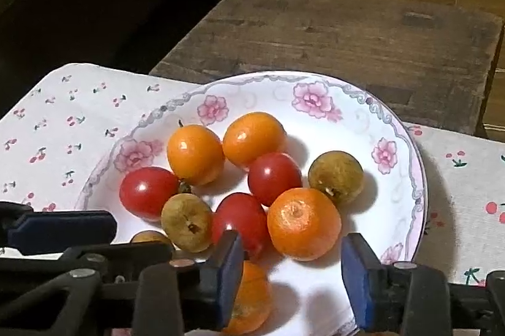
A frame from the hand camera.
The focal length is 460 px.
Input: In the real world, how wide is the orange at 304,218? Tell me briefly.
Output: The orange at 304,218 has a width of 0.033 metres.
Input: How far apart, point to point, are the dark wooden board at 426,58 and the orange at 304,218? Answer in a sentence.
Output: The actual distance between the dark wooden board at 426,58 and the orange at 304,218 is close to 0.185 metres.
Input: Between the white flowered plate and the dark wooden board at 426,58, which is nearer the lens? Answer in a sentence.
Output: Between the dark wooden board at 426,58 and the white flowered plate, the one more in the foreground is the white flowered plate.
